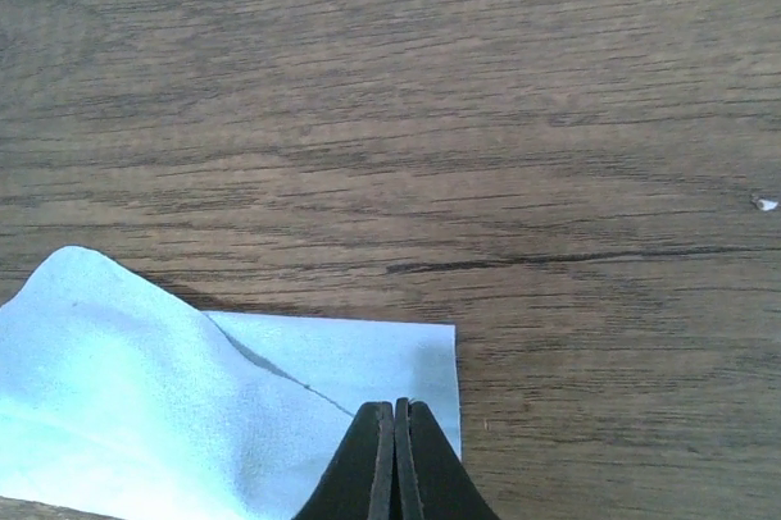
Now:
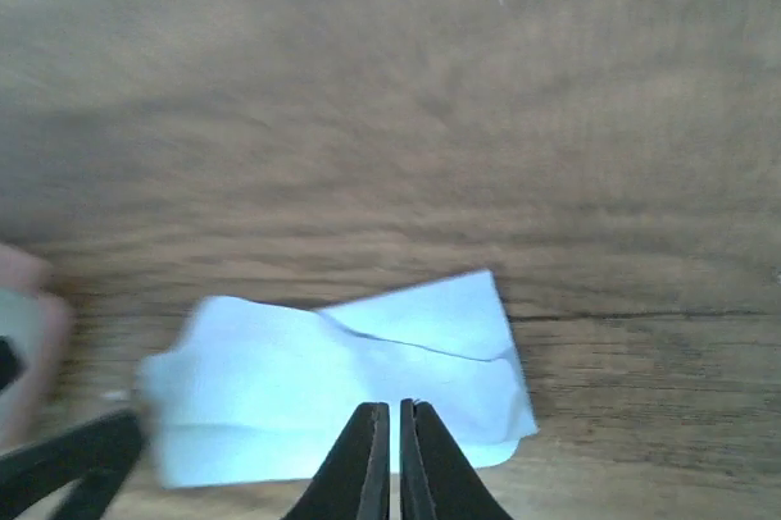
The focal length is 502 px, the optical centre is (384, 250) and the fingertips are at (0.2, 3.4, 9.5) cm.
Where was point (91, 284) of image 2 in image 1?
out of view
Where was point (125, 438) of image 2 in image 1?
out of view
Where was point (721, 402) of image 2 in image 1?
[684, 364]
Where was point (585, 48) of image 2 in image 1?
out of view
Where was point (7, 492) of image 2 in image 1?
out of view
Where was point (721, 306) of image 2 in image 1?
[688, 242]
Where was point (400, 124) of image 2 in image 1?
[279, 10]
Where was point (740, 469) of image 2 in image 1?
[705, 443]
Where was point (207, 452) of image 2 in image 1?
[28, 458]
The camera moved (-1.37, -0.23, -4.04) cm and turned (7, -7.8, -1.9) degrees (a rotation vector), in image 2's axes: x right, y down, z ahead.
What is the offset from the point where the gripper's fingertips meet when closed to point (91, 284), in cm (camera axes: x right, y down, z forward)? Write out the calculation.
In image 1: out of view, so can't triangulate
Estimated depth: about 22.6 cm
Right of the camera = (x - centre x) * depth / focal length = (91 - 384) * 22.6 / 502 = -13.2 cm
Down from the camera = (y - centre y) * depth / focal length = (284 - 250) * 22.6 / 502 = 1.5 cm
From the fingertips = (right, down, depth) - fingertips = (-13.2, 1.5, 22.6) - (0.2, 3.4, 9.5) = (-13.4, -1.9, 13.1) cm
If I closed now, would that point be between the fingertips? no
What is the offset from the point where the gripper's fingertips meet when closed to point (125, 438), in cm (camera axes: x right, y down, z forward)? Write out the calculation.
In image 1: out of view, so can't triangulate
Estimated depth: about 14.5 cm
Right of the camera = (x - centre x) * depth / focal length = (125 - 384) * 14.5 / 502 = -7.5 cm
Down from the camera = (y - centre y) * depth / focal length = (438 - 250) * 14.5 / 502 = 5.4 cm
From the fingertips = (right, down, depth) - fingertips = (-7.5, 5.4, 14.5) - (0.2, 3.4, 9.5) = (-7.7, 2.0, 5.0) cm
If I closed now, would that point be between the fingertips? no
